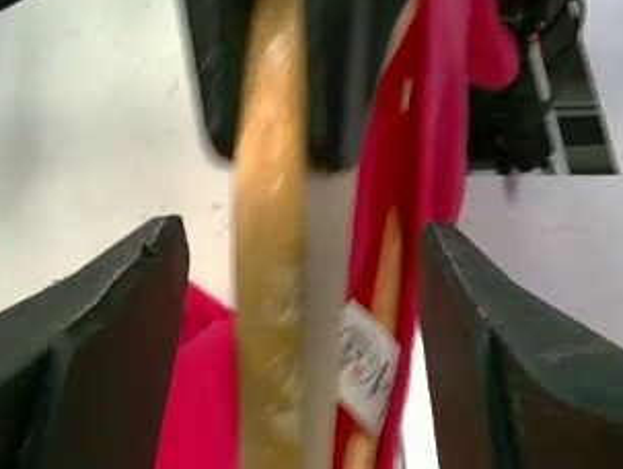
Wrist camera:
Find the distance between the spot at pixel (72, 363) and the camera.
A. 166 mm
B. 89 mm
B
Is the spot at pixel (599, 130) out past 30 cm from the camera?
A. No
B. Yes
B
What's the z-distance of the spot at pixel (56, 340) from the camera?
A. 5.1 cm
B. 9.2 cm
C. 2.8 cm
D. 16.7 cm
B
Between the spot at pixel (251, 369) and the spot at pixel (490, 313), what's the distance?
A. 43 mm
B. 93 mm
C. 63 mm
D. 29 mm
A
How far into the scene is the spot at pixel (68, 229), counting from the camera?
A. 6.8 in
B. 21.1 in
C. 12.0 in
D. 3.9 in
B
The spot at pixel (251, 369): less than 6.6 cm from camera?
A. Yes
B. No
B
